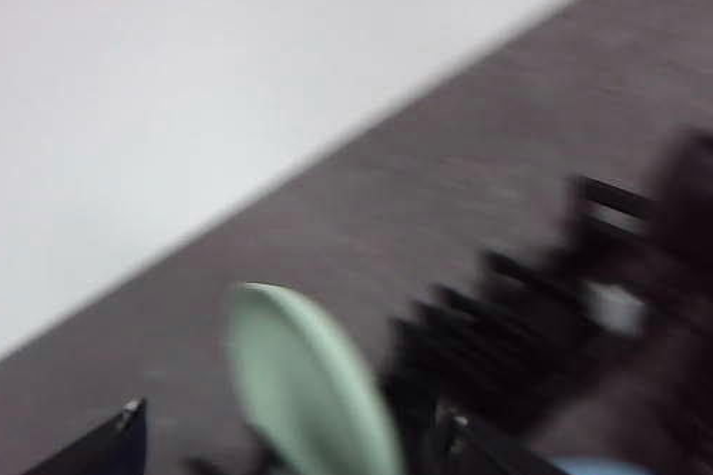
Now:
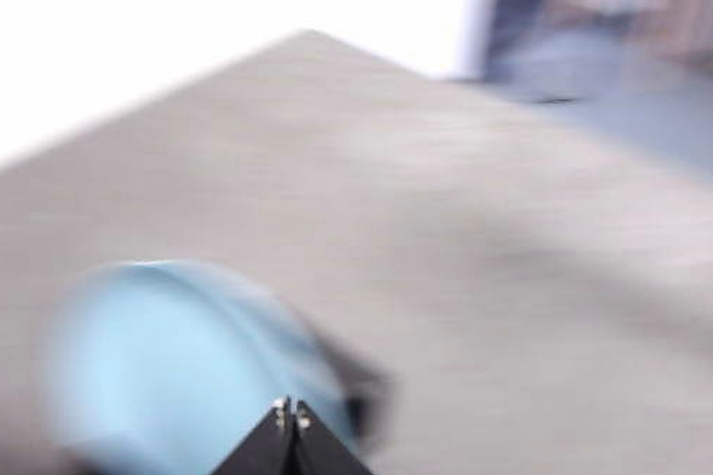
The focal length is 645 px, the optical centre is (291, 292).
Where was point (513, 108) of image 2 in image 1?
out of view
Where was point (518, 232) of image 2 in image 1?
out of view
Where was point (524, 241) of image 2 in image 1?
out of view
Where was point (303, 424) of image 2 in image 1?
on the gripper
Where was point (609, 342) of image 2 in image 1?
out of view
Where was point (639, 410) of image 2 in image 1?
out of view
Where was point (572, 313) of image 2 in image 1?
out of view
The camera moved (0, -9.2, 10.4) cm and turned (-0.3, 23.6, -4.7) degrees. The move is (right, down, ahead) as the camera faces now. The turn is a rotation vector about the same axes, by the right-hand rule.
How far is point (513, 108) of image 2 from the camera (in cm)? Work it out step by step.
In image 1: out of view, so can't triangulate
Estimated depth ≈ 84.3 cm
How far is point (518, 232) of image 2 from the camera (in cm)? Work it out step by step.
In image 1: out of view, so can't triangulate
Estimated depth ≈ 67.0 cm
